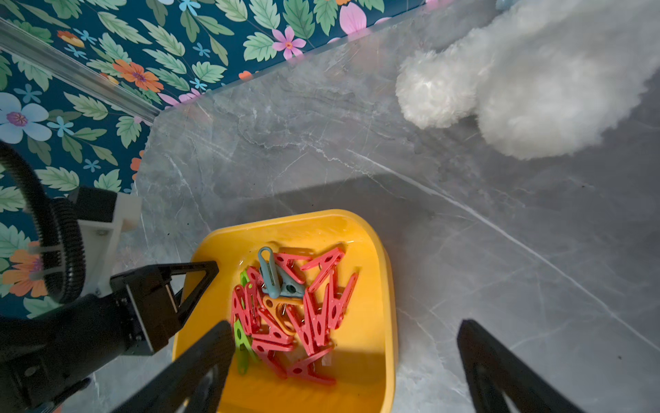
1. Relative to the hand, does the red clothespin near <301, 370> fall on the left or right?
Left.
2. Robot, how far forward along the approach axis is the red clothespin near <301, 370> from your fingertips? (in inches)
3.0 inches.
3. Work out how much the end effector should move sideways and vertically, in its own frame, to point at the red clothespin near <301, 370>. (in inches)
1.6 inches to the left, 6.3 inches down.
